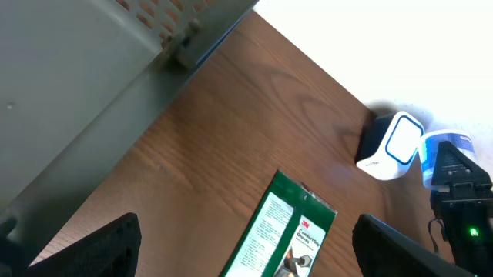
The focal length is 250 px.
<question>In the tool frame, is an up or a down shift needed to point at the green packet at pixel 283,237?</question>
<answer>Down.</answer>
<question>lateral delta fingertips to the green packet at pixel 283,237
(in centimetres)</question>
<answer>Right by 5.6cm.</answer>
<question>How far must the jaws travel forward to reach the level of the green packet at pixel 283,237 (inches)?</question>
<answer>8.7in.</answer>
